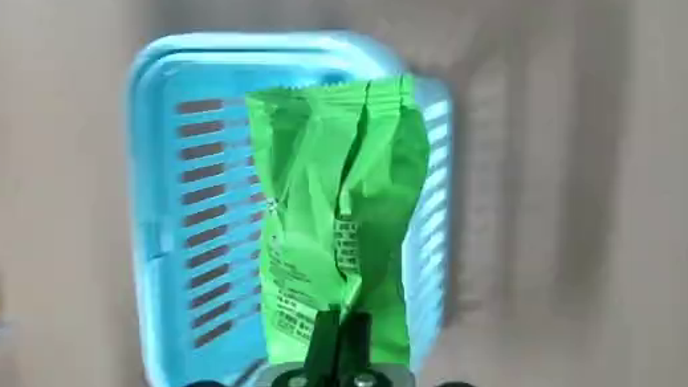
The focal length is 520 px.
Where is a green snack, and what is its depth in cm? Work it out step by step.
Pixel: (341, 151)
Edges: (263, 230), (408, 219)
Apparent size = √((408 - 263)² + (230 - 219)²) = 145 px
Physical size ≈ 4.3 cm
Depth = focal length × physical size / apparent size = 520 × 4.3 / 145 = 15.4 cm
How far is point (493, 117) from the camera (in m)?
0.443
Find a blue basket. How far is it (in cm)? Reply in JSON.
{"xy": [196, 202], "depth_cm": 43.8}
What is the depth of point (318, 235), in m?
0.144
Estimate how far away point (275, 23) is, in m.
0.528
